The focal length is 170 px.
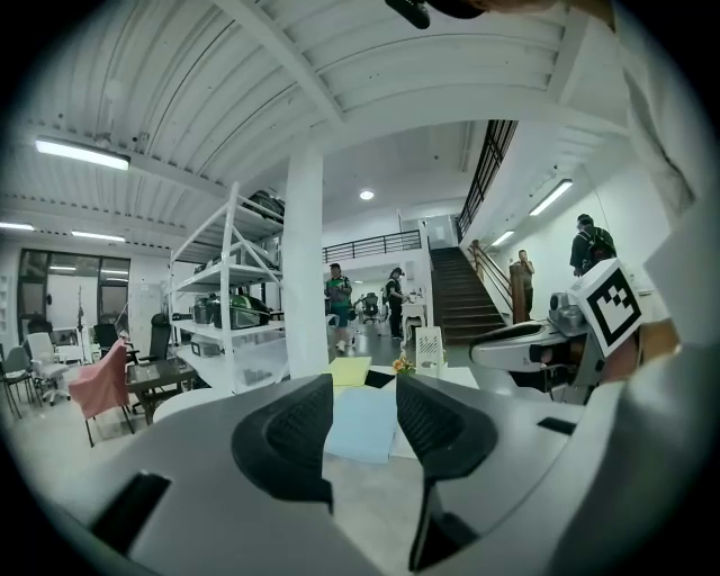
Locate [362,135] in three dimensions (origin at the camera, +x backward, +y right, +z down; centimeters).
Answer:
(-123.3, 0.0, -140.7)

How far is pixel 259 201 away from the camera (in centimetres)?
111.5

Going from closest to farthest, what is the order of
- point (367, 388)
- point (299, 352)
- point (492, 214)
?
point (367, 388), point (299, 352), point (492, 214)

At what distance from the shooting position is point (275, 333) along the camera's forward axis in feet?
4.726

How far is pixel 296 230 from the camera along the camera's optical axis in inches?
47.63

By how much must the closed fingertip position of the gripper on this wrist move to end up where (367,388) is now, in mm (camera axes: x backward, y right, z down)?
(-601, 12, 398)

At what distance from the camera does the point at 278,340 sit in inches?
49.78

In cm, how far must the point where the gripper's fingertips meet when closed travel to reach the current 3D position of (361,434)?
46.6

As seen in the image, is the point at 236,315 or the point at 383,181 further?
the point at 383,181

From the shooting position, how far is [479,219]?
3521mm

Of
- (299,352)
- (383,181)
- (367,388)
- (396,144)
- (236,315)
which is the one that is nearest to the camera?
(367,388)

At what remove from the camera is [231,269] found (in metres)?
0.948

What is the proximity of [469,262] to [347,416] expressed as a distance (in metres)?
5.528

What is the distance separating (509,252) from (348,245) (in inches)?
245.35

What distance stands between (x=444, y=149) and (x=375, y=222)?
3.993 m

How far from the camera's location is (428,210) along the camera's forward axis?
660.8 centimetres

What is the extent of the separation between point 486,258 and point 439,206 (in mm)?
4024

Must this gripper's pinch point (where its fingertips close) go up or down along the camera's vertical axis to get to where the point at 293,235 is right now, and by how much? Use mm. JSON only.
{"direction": "up", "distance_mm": 471}

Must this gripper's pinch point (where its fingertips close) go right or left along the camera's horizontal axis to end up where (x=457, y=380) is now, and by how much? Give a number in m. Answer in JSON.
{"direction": "right", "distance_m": 0.440}

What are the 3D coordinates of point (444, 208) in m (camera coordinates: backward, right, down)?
(-6.324, 3.434, -3.407)

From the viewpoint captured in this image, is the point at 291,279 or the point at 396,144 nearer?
the point at 291,279

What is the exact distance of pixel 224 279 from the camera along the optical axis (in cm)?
82.8

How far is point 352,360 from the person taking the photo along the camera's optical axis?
101.7 centimetres

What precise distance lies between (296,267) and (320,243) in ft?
1.057

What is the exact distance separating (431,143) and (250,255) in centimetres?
618.5

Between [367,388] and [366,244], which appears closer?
[367,388]

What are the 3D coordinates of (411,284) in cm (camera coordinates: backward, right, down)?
(-662.4, 192.6, -23.1)
